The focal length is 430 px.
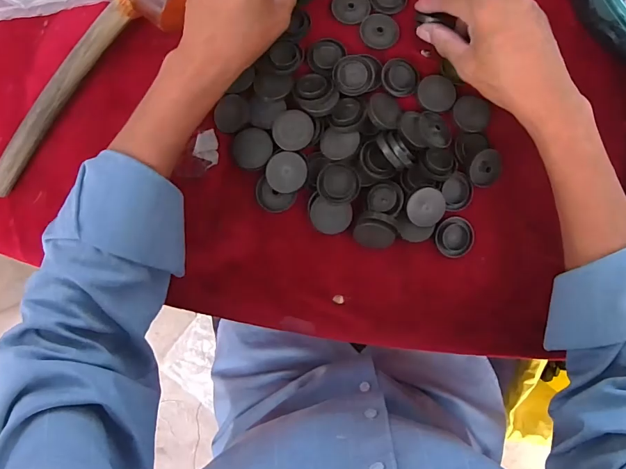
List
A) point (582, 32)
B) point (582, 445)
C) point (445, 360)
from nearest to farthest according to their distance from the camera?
point (582, 445), point (582, 32), point (445, 360)

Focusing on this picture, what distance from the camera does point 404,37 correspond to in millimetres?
340

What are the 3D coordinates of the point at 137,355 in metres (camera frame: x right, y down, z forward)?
(-0.137, 0.095, 0.305)

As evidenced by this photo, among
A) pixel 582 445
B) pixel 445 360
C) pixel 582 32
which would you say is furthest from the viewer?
pixel 445 360

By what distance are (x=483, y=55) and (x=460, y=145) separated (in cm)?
9.4

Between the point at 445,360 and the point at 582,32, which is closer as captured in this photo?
the point at 582,32

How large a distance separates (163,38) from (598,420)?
0.474m

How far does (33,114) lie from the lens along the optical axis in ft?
1.068

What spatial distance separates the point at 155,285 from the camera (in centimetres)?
30.8

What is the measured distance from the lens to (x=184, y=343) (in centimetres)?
107.0

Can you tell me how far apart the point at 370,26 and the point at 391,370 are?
1.193ft

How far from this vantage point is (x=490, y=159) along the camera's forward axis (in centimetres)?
33.7

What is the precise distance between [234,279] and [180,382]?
85.8 cm

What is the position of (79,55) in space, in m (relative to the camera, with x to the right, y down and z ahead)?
(-0.212, -0.153, 0.315)

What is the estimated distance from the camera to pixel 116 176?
0.264 meters

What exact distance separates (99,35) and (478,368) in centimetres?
57.8

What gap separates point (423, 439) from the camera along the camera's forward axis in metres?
0.308

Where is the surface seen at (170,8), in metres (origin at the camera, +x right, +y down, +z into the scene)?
(-0.121, -0.182, 0.301)

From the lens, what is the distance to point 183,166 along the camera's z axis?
1.162 feet

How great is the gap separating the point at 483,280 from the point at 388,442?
0.160 meters

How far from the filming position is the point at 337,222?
341 millimetres
